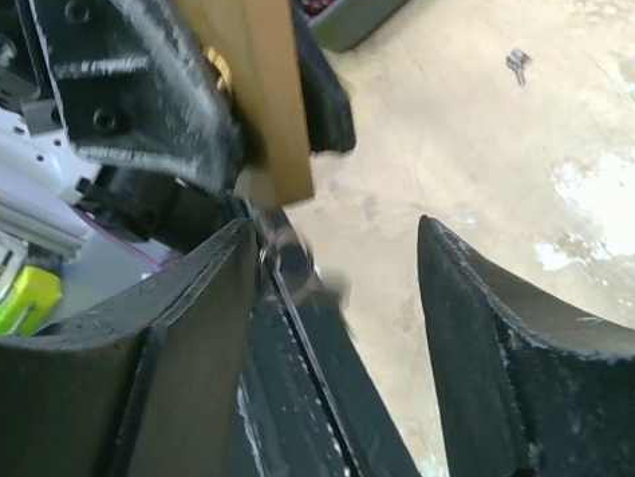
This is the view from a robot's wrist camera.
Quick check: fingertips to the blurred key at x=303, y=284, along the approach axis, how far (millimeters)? Around 124 mm forward.
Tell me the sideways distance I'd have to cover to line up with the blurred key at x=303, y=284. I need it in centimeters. Should be 2.9 cm left.
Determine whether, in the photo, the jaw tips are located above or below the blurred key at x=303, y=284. The jaw tips appear above the blurred key at x=303, y=284 in the photo.
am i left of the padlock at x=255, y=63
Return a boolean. False
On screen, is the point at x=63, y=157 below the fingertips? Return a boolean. False.
